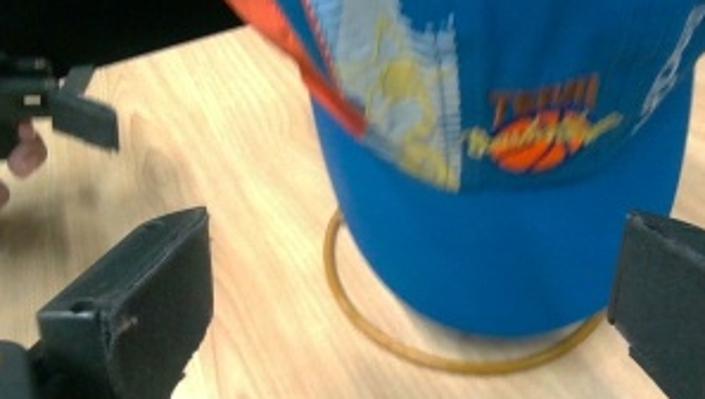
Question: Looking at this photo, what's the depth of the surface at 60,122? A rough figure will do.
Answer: approx. 28 centimeters

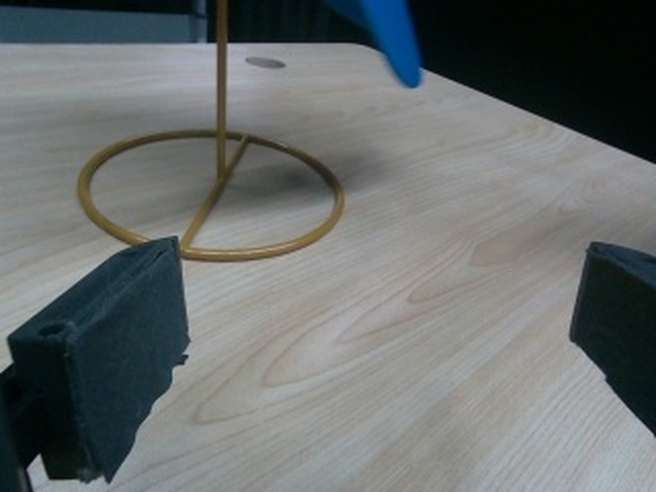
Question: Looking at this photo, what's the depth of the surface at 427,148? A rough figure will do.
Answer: approx. 40 centimeters

